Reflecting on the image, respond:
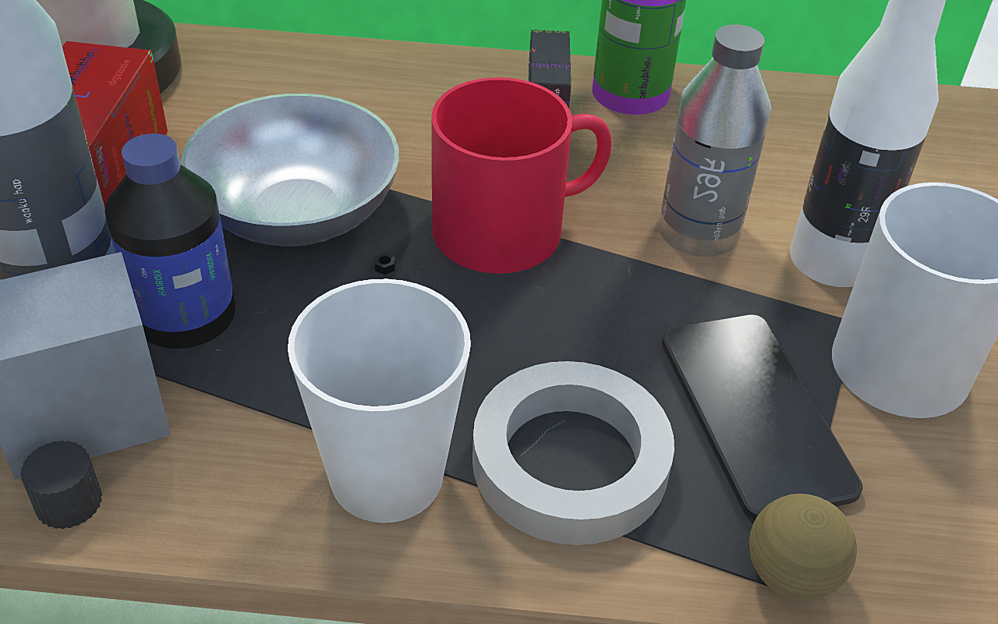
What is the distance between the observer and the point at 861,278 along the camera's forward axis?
2.236 feet

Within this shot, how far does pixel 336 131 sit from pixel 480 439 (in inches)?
11.78

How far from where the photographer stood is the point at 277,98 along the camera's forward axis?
82.9 centimetres

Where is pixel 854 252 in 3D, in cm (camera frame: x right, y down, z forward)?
(23.4, -3.9, 75.9)

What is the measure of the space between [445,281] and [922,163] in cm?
38.8

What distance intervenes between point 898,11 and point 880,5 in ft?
1.619

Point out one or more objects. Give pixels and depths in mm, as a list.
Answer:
- phone (759, 413): 687 mm
- bottle (171, 245): 659 mm

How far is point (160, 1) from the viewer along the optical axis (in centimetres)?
118.1

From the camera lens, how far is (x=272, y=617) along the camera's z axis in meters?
1.284

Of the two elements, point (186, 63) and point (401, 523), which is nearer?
point (401, 523)

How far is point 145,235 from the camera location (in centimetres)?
65.3

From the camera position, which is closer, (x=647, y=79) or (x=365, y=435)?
(x=365, y=435)

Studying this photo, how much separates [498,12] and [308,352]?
2.137 feet

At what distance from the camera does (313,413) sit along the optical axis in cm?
57.2

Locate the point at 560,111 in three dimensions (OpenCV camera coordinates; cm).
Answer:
(4.0, -13.1, 75.8)

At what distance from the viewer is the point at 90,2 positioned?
848mm

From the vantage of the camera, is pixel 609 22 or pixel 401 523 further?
pixel 609 22

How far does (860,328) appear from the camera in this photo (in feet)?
2.254
